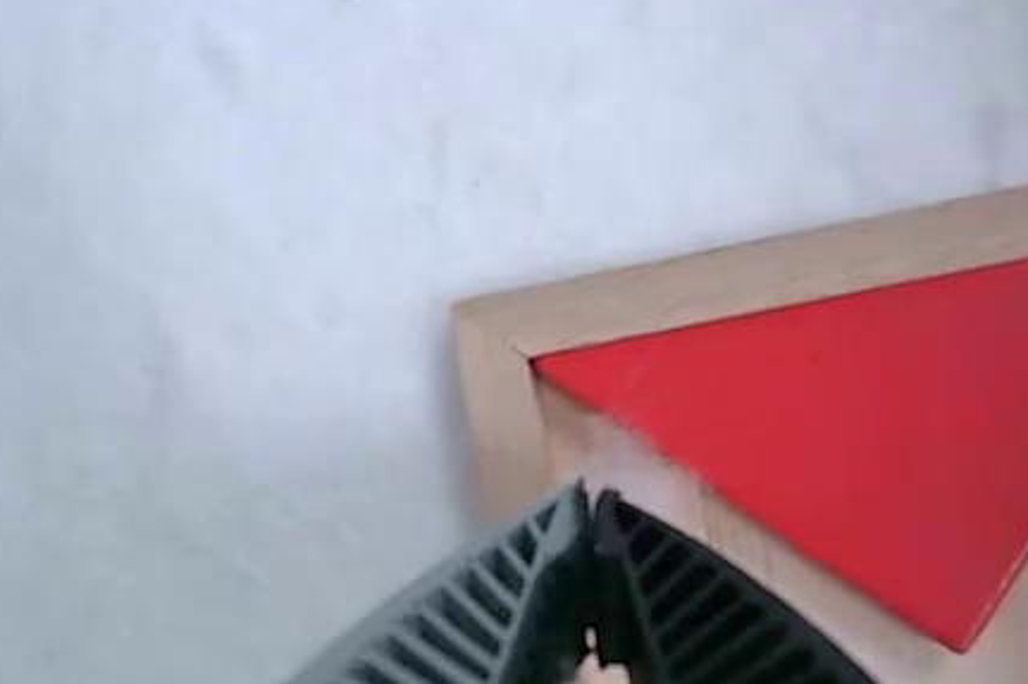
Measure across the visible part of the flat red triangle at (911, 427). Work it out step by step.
Real size ~ 4.9 cm
Opposite edges: (883, 287), (955, 649)
Size in pixels = sqrt((955 - 883)**2 + (649 - 287)**2) = 369 px
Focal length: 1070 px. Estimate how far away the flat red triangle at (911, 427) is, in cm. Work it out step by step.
Depth = focal length * real size / size in pixels = 1070 * 4.9 / 369 = 14.2 cm
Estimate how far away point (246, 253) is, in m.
0.161
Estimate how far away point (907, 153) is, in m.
0.157
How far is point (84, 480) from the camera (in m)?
0.158
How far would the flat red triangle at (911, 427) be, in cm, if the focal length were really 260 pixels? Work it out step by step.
Depth = focal length * real size / size in pixels = 260 * 4.9 / 369 = 3.5 cm
